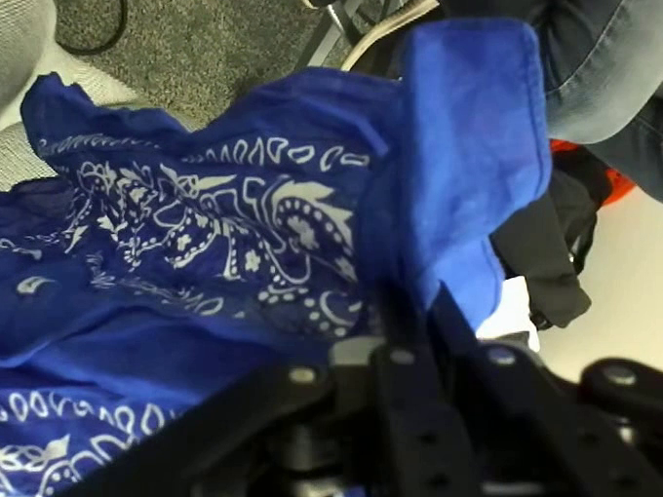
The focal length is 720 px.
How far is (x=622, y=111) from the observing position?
0.734m

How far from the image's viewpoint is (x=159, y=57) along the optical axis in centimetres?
120.1

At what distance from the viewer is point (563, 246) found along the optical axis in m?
1.637

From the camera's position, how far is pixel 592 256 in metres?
1.774

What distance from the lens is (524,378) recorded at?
0.125 m

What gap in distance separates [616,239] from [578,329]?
0.243 m

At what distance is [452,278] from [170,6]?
1.172 metres

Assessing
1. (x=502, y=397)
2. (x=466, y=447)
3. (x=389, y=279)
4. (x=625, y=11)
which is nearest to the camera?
(x=466, y=447)

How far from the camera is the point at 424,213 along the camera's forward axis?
0.500 ft

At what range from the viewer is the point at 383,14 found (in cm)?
127.6

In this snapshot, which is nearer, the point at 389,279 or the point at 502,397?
the point at 502,397

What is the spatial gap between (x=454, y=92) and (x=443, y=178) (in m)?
0.019

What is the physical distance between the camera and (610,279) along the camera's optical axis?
1704mm

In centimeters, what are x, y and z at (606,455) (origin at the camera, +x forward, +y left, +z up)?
(9.6, -3.6, -2.7)

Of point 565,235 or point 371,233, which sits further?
point 565,235

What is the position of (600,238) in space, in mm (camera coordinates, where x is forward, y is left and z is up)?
(1789, -650, 26)

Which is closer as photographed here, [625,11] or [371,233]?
[371,233]

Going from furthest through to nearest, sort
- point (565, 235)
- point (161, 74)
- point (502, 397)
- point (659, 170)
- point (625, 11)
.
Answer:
1. point (565, 235)
2. point (161, 74)
3. point (659, 170)
4. point (625, 11)
5. point (502, 397)

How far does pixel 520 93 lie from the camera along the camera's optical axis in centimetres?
15.4

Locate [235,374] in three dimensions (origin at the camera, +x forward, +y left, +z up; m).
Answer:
(0.166, 0.022, -0.029)

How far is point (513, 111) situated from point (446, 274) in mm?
37

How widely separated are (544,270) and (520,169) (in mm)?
1528

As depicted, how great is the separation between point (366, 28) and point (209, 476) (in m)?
1.287
